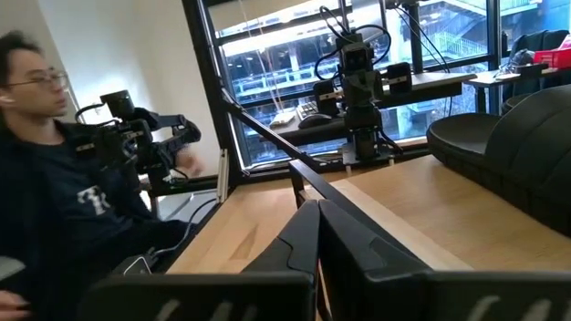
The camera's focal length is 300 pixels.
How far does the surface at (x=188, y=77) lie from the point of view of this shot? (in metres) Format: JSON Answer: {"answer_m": 3.37}
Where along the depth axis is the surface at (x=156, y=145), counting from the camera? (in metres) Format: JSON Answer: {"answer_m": 0.86}
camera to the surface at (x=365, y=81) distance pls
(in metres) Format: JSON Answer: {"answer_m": 0.57}
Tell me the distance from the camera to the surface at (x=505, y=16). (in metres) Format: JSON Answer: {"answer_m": 3.11}
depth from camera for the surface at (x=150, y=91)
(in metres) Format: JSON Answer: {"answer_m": 3.48}
